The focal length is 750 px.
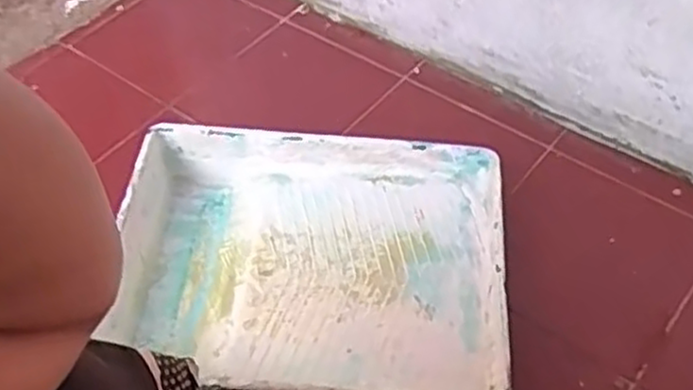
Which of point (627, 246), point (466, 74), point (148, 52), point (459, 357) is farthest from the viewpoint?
point (148, 52)

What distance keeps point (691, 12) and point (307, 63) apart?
49.5 cm

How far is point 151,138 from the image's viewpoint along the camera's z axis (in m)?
0.746

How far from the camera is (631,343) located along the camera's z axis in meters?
0.647

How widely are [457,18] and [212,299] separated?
16.22 inches

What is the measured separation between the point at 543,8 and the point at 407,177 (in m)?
0.221

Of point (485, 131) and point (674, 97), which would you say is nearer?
point (674, 97)

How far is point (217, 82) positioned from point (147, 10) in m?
0.130

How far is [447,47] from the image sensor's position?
34.41 inches

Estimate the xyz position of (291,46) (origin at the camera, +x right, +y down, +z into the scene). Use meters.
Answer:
(-0.072, -0.194, 0.995)

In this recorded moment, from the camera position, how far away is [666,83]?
71.4 centimetres

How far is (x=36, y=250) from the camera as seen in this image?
0.767 feet

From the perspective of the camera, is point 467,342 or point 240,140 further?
point 240,140

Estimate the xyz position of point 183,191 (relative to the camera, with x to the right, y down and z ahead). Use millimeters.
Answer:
(-172, -4, 804)

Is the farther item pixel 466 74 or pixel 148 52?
pixel 148 52

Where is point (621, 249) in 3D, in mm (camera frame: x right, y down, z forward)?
(267, 53, 709)

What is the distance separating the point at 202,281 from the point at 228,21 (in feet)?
1.355

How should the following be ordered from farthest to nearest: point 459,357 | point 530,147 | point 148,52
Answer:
point 148,52 > point 530,147 > point 459,357

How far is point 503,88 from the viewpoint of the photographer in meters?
0.858

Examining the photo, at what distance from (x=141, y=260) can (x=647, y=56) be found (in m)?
0.522

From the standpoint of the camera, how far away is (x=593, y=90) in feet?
2.543

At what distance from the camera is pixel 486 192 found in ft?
2.390

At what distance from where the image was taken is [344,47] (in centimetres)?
96.5
